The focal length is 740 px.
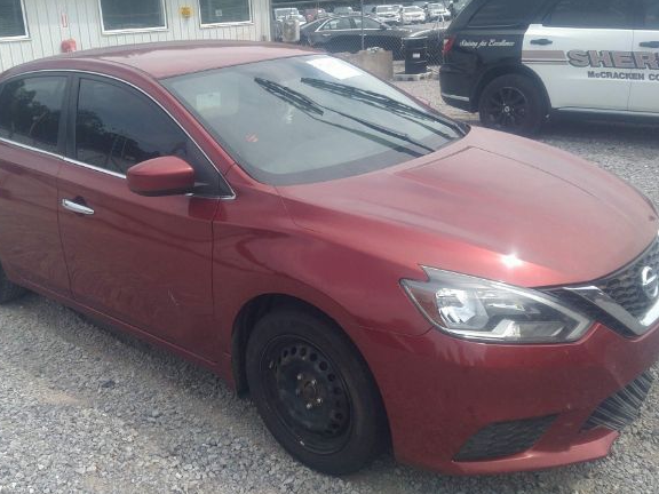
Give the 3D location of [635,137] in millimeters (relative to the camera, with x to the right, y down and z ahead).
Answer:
(3632, -1305, 8978)

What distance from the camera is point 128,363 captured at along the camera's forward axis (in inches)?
161

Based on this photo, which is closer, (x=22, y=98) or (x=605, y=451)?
(x=605, y=451)

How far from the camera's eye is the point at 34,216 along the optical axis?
13.3ft

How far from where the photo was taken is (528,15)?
28.9 ft

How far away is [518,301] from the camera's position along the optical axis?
8.36 ft

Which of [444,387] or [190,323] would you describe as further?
[190,323]

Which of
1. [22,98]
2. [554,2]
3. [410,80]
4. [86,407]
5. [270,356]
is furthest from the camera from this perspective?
[410,80]

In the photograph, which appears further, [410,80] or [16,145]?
[410,80]

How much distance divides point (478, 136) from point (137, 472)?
240 centimetres

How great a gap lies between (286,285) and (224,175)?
0.61 m

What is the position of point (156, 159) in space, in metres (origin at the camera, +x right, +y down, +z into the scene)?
(-0.75, -0.38, 3.14)

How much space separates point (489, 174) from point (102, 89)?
2.01 metres

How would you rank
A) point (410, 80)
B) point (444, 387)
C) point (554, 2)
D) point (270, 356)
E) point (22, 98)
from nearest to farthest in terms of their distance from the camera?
point (444, 387)
point (270, 356)
point (22, 98)
point (554, 2)
point (410, 80)

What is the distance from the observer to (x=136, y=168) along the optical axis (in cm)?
304

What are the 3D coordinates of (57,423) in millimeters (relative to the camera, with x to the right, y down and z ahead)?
(-1316, 856, 3514)

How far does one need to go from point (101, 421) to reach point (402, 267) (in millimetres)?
1805

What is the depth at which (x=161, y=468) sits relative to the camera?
3159 millimetres

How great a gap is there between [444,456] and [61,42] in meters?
12.5

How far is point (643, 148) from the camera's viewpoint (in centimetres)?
847

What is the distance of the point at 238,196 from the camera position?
3.08 metres

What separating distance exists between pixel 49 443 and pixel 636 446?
102 inches

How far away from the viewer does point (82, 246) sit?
149 inches
